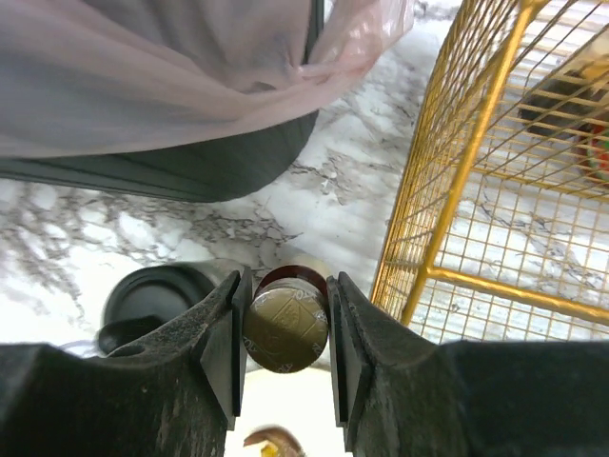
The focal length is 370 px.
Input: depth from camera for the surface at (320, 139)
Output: about 30.3 cm
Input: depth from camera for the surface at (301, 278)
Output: about 13.5 cm
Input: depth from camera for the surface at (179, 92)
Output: about 6.7 cm
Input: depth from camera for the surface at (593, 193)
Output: about 27.0 cm
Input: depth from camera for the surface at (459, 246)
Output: about 28.8 cm
